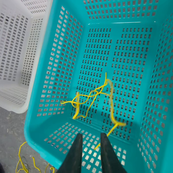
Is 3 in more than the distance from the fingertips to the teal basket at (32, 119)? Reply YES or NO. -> NO
